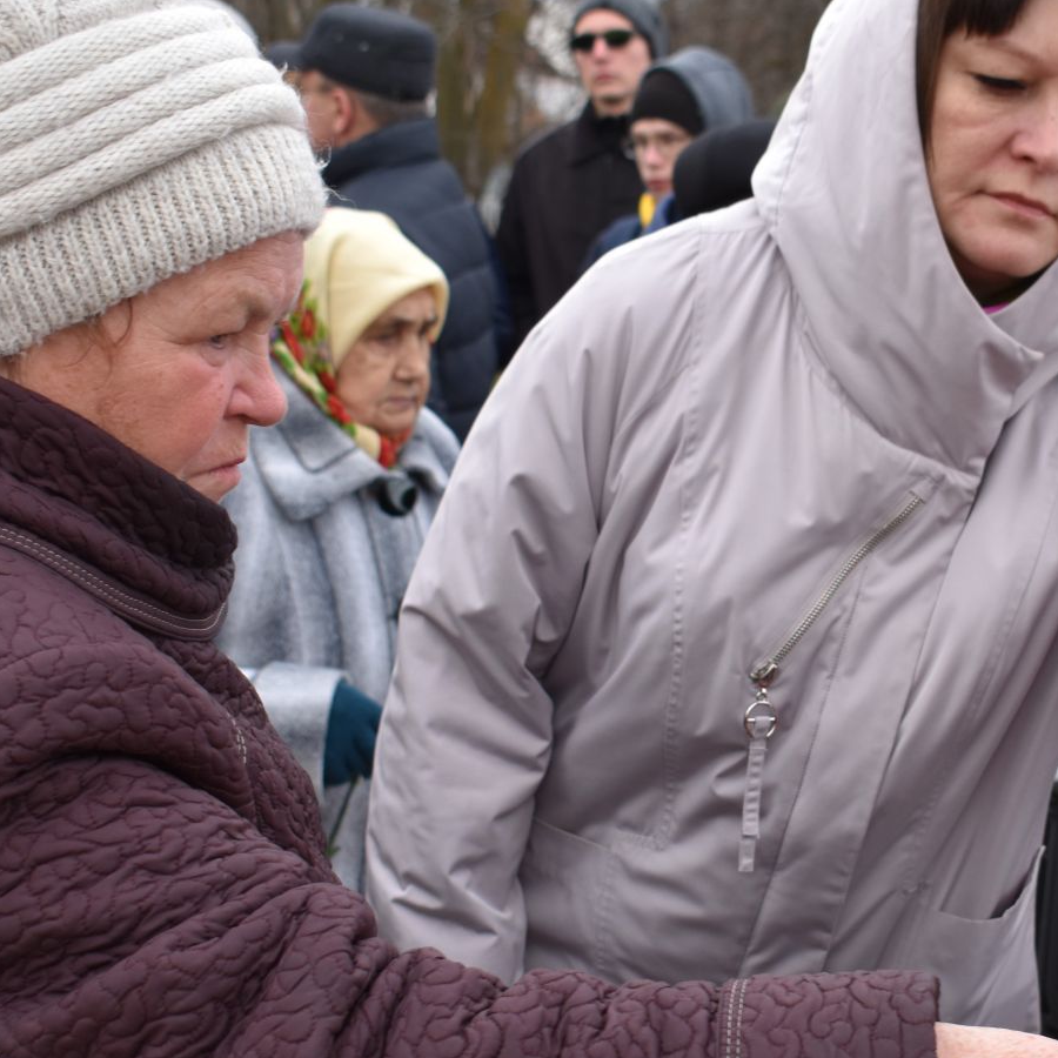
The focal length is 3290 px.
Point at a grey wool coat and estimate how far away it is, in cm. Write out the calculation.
Location: (323, 581)
Edges: (332, 423), (341, 879)
Apparent size = √((341 − 332)² + (879 − 423)²) = 456 px
Real size ≈ 43.7 cm
Distance = focal length × real size / apparent size = 3290 × 43.7 / 456 = 315.3 cm
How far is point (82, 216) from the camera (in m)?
1.95
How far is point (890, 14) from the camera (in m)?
2.40
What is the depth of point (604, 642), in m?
2.44
